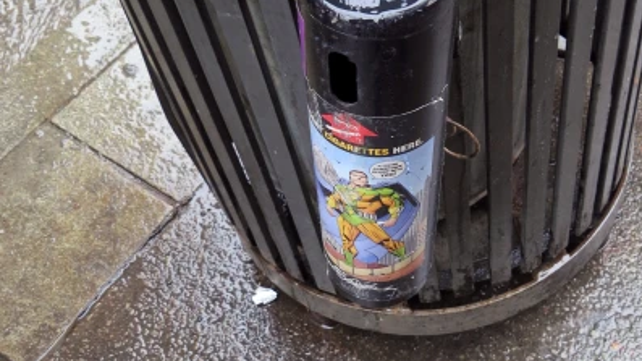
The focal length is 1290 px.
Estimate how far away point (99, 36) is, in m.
2.29
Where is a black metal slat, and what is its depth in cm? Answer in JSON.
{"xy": [545, 18], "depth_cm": 138.0}
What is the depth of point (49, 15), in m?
2.33
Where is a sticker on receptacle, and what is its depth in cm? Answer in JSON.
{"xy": [374, 190], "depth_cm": 130.9}
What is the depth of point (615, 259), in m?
1.94
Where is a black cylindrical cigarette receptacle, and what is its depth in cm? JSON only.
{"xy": [379, 80], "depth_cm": 119.8}
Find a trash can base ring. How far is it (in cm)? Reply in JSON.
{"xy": [458, 311], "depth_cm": 175.4}
